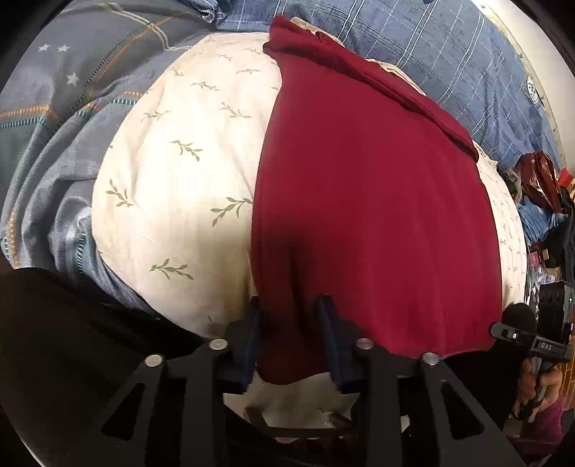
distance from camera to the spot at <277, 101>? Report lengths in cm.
15.4 cm

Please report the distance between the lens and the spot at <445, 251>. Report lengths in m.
0.165 m

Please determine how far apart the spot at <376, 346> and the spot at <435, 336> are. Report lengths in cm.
11.2 cm

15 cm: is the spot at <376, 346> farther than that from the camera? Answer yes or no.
No

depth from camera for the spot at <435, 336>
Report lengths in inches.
5.5 in

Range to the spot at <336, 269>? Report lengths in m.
0.127 m

